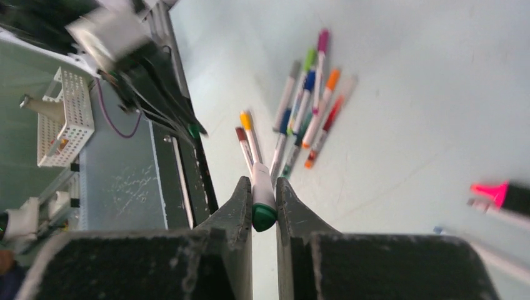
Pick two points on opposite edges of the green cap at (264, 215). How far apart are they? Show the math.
Real size ≈ 1.2 cm
Opposite edges: (264, 204), (264, 230)
Size in the image = 230 − 204 = 26 px
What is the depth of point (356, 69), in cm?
38.5
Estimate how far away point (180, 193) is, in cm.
54.7
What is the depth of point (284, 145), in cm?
42.9
